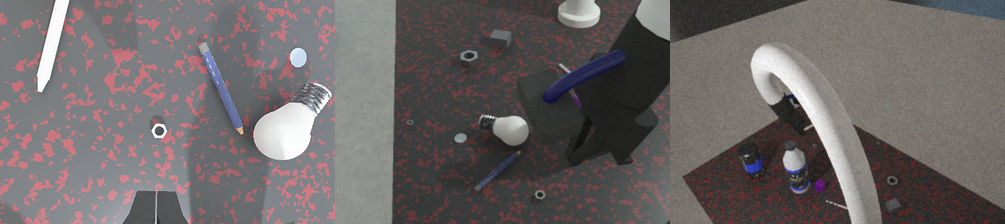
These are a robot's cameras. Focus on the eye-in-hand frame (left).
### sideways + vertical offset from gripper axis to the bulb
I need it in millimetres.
right by 110 mm, up by 19 mm

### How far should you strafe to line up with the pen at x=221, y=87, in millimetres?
right by 60 mm

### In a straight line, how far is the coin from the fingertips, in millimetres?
207 mm

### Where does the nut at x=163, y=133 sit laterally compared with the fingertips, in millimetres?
right by 5 mm

